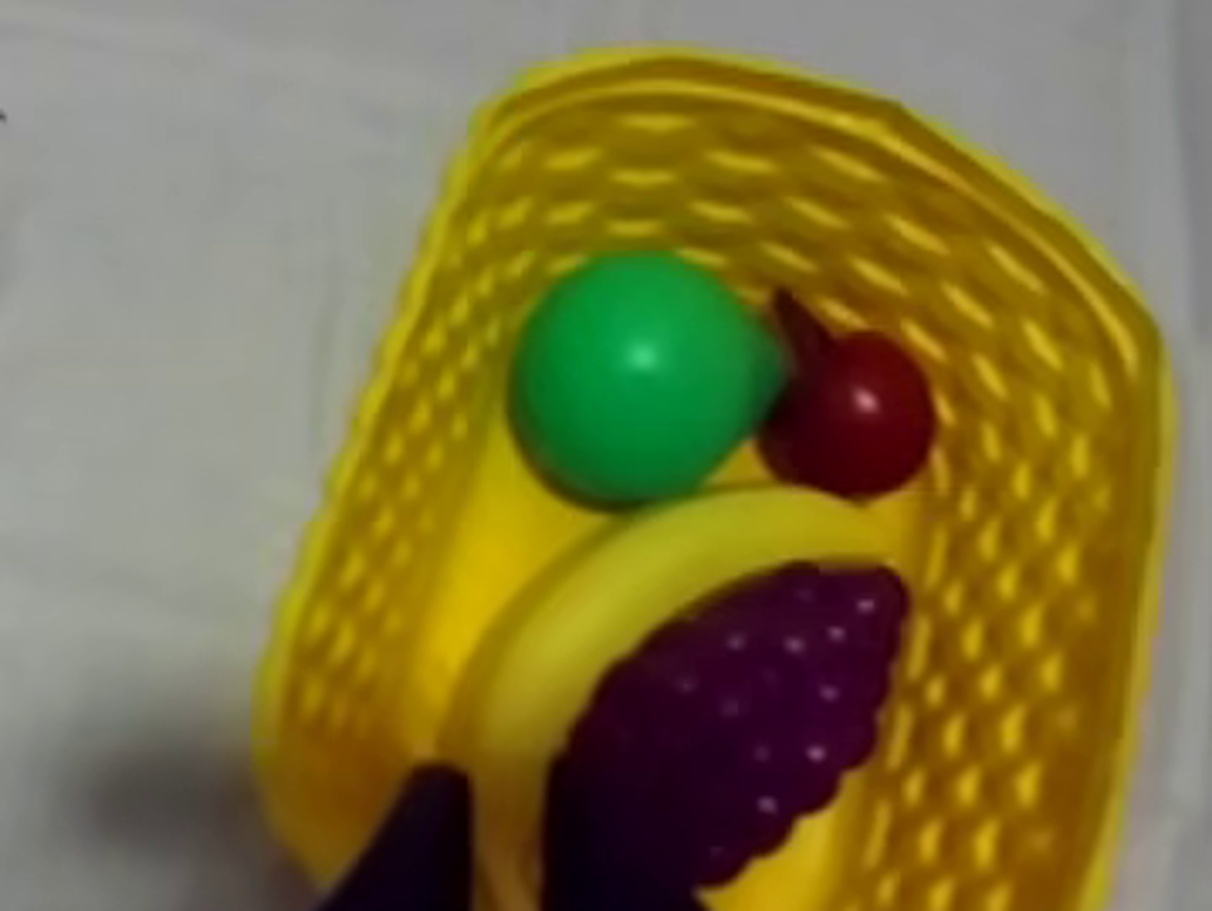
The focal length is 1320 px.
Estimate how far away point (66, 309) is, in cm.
35.4
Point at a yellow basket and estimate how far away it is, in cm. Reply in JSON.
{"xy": [722, 160], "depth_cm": 32.4}
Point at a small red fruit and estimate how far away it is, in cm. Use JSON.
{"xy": [848, 421], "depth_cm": 34.6}
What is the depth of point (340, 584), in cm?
26.2
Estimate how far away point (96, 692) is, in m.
0.325
